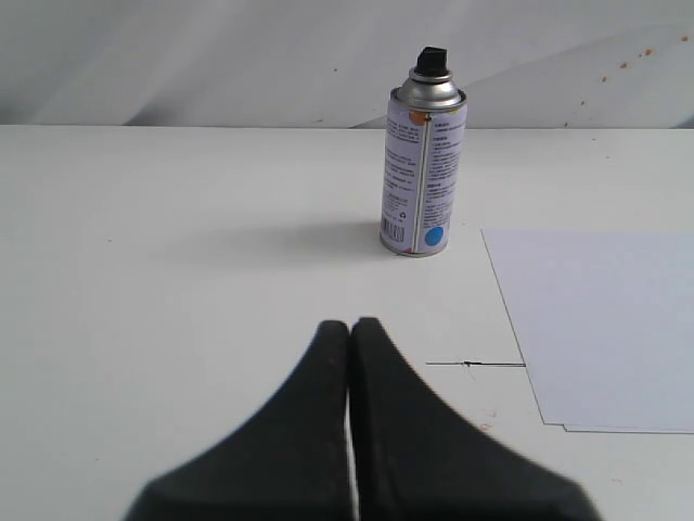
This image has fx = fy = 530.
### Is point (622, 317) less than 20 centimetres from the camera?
No.

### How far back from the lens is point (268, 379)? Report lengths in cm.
34.1 centimetres.

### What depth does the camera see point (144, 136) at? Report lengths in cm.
65.4 centimetres.

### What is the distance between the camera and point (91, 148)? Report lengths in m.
0.624 metres.

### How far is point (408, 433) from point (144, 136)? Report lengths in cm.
65.1 centimetres.

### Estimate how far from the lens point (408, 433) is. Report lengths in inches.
2.9 inches.

